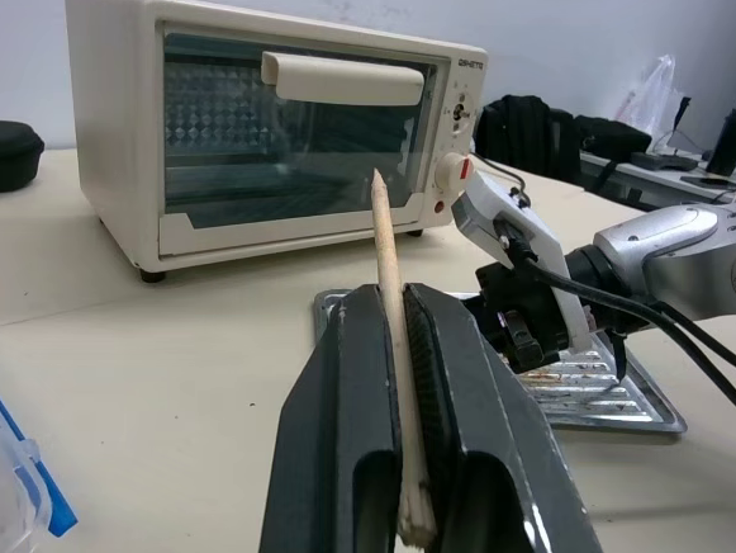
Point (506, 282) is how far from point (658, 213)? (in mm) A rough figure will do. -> approx 106 mm
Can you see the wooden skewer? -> yes
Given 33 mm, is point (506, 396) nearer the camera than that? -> no
